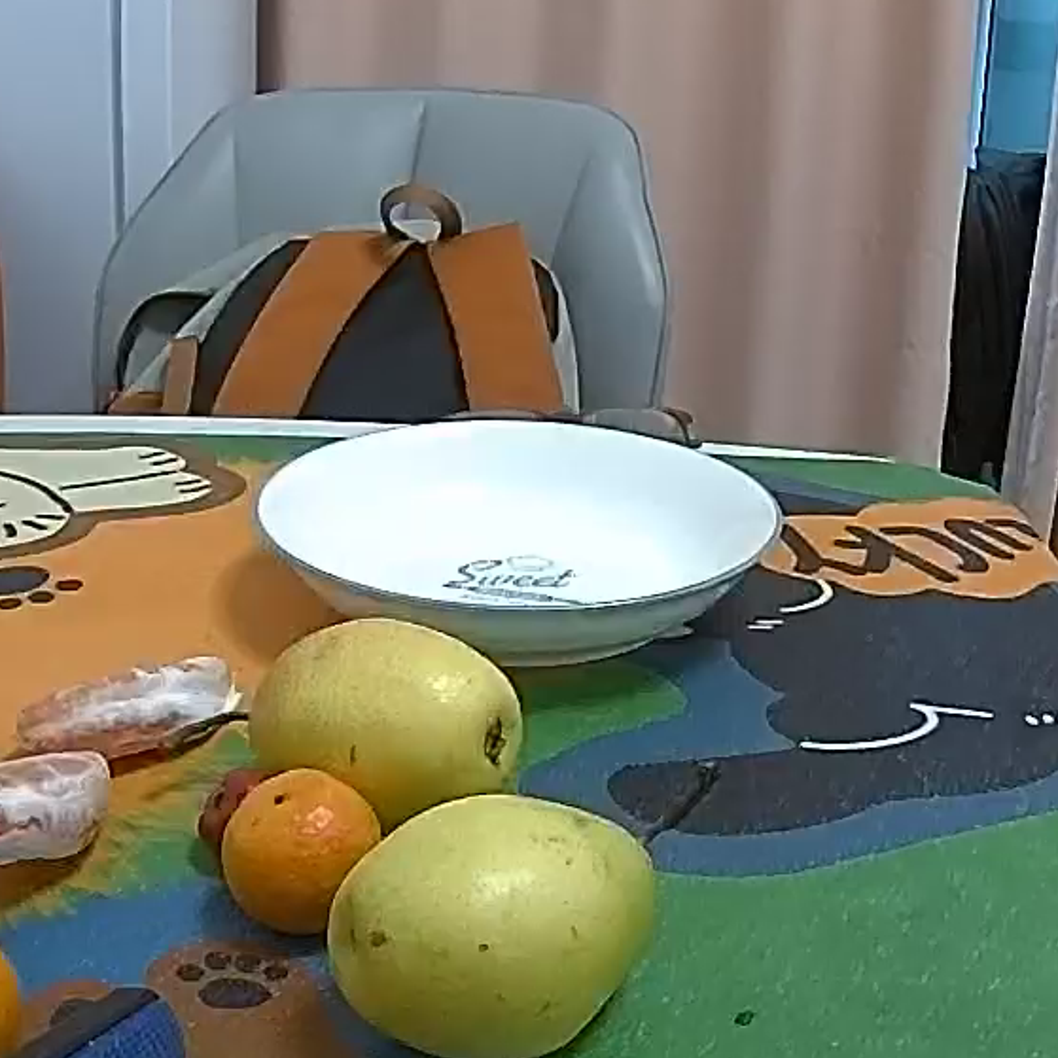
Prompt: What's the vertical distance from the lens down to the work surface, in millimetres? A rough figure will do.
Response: 227 mm.

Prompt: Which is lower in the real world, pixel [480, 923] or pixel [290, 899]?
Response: Pixel [290, 899].

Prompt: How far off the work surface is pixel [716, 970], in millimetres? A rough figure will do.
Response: 0 mm.

